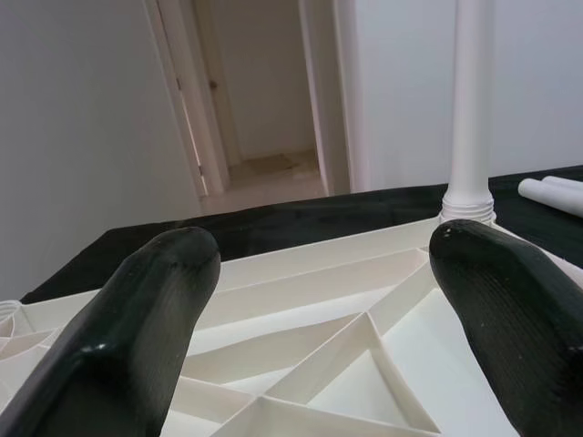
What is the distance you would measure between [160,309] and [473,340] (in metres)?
0.067

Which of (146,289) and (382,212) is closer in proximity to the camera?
(146,289)

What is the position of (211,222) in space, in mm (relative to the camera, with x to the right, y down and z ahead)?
(-126, 6, 561)

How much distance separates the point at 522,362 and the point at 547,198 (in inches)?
18.13

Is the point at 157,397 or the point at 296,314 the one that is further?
the point at 296,314

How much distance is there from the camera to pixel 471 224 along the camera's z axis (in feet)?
0.295

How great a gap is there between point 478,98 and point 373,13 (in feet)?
1.222

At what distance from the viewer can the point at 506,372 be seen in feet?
0.230

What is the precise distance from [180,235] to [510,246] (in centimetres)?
7.0

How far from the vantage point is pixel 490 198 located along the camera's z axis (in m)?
0.368

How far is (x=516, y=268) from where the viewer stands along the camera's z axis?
0.068m

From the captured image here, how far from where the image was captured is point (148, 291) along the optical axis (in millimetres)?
65

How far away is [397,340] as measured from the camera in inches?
10.87

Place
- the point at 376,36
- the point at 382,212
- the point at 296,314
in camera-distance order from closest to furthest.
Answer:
the point at 296,314, the point at 382,212, the point at 376,36

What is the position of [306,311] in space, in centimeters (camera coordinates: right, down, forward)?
(1.0, 8.0, 31.5)

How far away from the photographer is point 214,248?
0.302 feet

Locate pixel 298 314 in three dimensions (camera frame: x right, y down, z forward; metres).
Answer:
(0.003, 0.081, 0.313)

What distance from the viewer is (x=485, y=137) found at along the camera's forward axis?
345mm

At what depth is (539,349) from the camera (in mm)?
61

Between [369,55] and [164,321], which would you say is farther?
[369,55]

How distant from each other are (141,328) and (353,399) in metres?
0.203

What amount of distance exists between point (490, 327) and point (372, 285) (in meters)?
0.265

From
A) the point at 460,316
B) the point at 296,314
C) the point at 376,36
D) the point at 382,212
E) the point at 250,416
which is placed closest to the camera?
the point at 460,316
